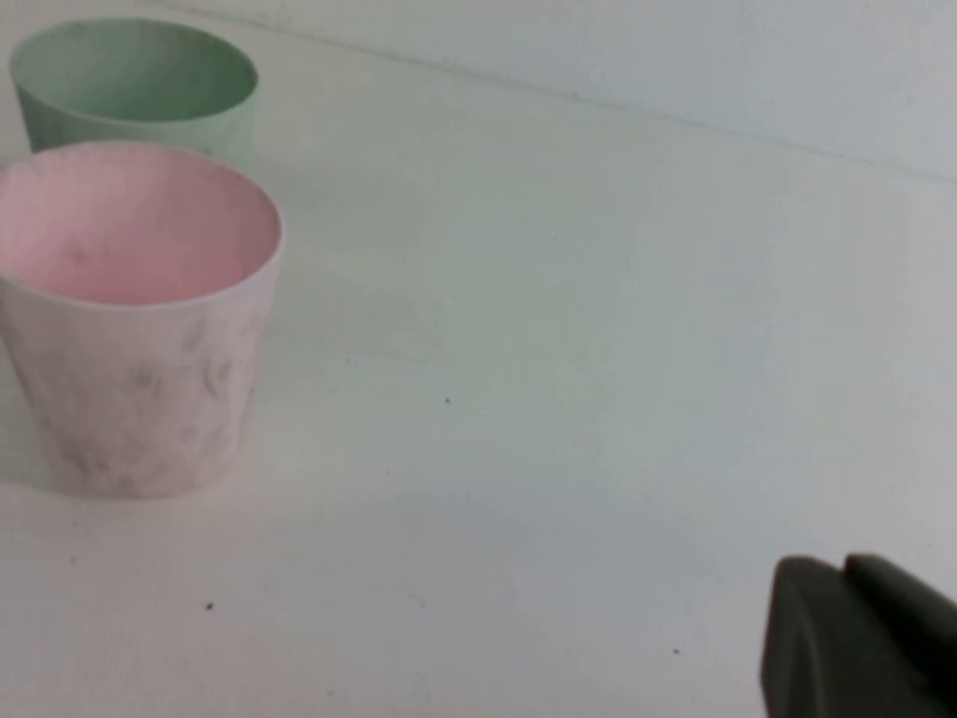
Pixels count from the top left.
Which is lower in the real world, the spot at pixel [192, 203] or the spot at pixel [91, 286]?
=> The spot at pixel [91, 286] is lower.
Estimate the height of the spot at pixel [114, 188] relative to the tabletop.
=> It's 0.074 meters up.
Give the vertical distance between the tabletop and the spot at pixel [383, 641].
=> It's 0.000 meters up.
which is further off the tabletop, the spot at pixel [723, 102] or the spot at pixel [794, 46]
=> The spot at pixel [794, 46] is higher.
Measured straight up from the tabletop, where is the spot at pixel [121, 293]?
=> Its height is 0.038 meters.
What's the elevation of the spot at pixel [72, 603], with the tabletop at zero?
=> It's 0.000 meters up.
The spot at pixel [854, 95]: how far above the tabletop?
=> It's 0.038 meters up.
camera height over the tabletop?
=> The camera is at 0.229 meters.
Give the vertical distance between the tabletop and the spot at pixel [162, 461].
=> It's 0.022 meters up.
